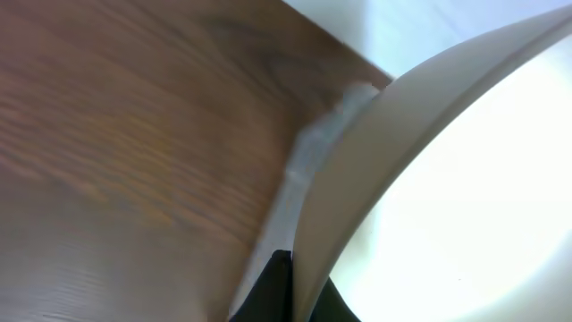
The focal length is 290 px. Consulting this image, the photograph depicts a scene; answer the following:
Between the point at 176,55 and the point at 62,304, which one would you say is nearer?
the point at 62,304

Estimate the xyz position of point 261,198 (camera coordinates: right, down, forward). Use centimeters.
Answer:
(-3.6, 4.8, 38.4)

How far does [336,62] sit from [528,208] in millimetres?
376

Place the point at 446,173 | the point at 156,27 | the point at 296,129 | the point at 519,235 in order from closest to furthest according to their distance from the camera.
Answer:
1. the point at 446,173
2. the point at 519,235
3. the point at 156,27
4. the point at 296,129

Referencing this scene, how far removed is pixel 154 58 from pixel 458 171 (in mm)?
343

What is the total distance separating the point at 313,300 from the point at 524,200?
0.434ft

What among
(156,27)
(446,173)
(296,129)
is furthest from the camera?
(296,129)

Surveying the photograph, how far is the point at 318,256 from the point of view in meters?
0.07

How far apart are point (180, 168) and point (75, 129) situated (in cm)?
11.2

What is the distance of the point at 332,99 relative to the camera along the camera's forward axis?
0.46 m

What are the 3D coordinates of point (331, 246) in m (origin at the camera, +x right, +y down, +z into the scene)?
(0.010, 0.020, 0.067)

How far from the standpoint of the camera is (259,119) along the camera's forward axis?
39.6cm

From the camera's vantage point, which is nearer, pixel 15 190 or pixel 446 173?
pixel 446 173

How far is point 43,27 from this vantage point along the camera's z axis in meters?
0.30

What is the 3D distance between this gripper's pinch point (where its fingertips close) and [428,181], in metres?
0.07

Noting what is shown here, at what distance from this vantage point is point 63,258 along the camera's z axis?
0.28 m

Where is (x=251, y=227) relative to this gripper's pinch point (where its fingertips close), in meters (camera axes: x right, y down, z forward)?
(-0.046, 0.051, 0.279)

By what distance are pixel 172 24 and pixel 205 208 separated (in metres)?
0.23

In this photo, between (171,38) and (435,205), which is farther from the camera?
(171,38)

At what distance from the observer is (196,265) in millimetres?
339

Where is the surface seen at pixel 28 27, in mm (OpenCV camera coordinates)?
(-265, -136, 292)

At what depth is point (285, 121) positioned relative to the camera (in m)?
0.41

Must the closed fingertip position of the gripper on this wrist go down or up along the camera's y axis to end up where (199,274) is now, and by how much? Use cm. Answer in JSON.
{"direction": "down", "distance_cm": 9.9}

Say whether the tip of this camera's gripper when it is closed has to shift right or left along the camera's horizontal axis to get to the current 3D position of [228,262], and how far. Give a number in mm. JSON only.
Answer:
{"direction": "left", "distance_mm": 73}

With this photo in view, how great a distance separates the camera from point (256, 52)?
40.5 cm

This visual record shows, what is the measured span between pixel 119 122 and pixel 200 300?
22.4cm

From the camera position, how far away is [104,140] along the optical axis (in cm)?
31.1
